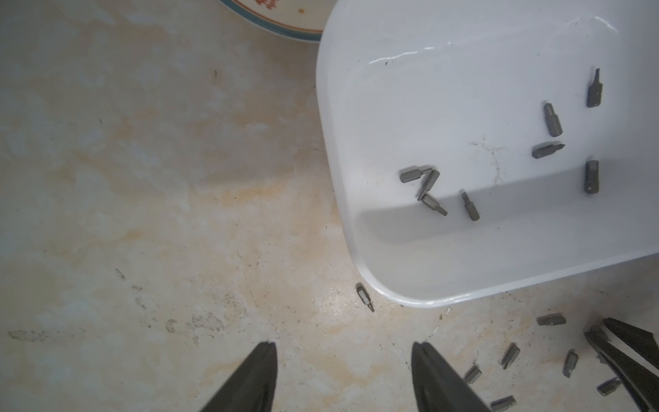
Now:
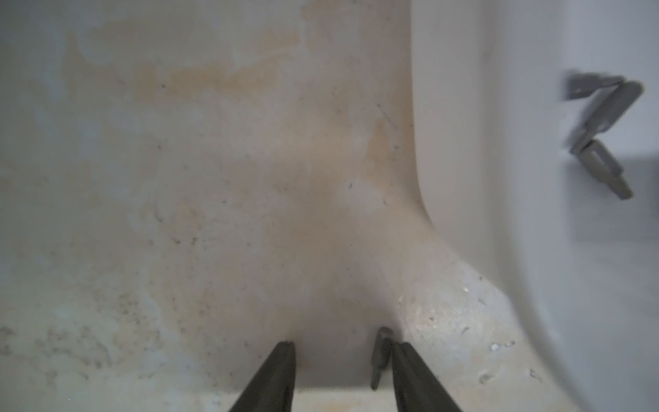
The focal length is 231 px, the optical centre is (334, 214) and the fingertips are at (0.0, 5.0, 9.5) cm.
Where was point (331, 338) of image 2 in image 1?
[328, 297]
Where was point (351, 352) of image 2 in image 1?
[339, 302]
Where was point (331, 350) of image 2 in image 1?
[329, 303]
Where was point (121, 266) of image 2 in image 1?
[224, 281]
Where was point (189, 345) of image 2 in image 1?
[260, 312]
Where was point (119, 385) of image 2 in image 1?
[229, 337]
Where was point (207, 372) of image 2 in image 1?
[271, 323]
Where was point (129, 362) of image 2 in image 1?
[232, 325]
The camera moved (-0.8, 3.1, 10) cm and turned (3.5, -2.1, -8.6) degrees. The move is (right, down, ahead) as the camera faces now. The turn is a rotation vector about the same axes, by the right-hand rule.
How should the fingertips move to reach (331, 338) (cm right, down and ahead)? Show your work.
Same point in image 1: (328, 297)
Lens distortion: small, but non-square pixels can throw off triangulation
Depth by eye ≈ 9.4 cm
Right of the camera ≈ -0.1 cm
Down from the camera ≈ 4.7 cm
From the fingertips = (right, down, depth) - fingertips = (-0.1, 4.7, 9.4) - (0.0, 5.0, 9.5) = (-0.1, -0.3, -0.1) cm
Between the fingers? yes
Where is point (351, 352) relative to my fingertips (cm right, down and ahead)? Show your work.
Same point in image 1: (339, 302)
Lens distortion: small
With the camera's turn undone = (339, 302) rotated by (-3.5, 2.1, 8.6) degrees = (333, 319)
Parallax in y = 319 - 352 = -33 px
Pixels from centre = 319 - 214 = 105 px
Depth = (focal length · move down - pixels from centre · move ahead) / parallax = (231 · 3.1 - 105 · 10) / (-33) = (716.1 - 1050) / (-33) = -333.9 / (-33) = 10.1 cm
Right of the camera ≈ 0.7 cm
Down from the camera ≈ 5.6 cm
From the fingertips = (right, down, depth) - fingertips = (0.7, 5.6, 10.1) - (0.0, 5.0, 9.5) = (0.7, 0.6, 0.6) cm
Between the fingers? yes
